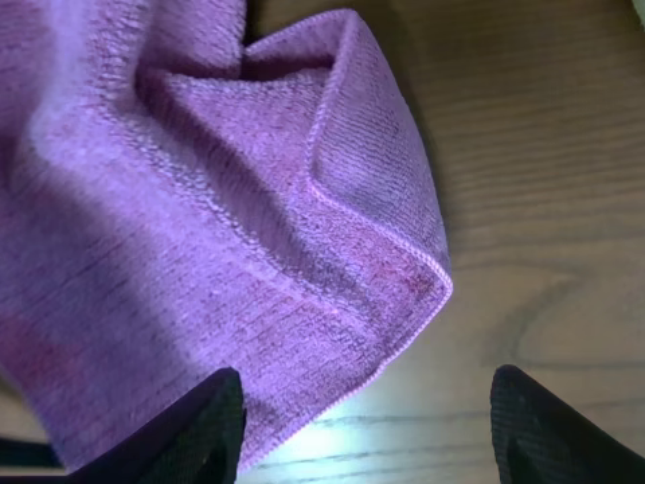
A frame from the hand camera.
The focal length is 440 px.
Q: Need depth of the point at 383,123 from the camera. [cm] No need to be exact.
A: 17
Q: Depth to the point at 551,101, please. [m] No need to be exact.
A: 0.19
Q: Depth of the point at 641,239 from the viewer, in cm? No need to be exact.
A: 20
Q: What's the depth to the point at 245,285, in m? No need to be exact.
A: 0.22
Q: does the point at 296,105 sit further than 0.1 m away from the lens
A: Yes
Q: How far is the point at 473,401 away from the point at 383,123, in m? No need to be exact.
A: 0.15
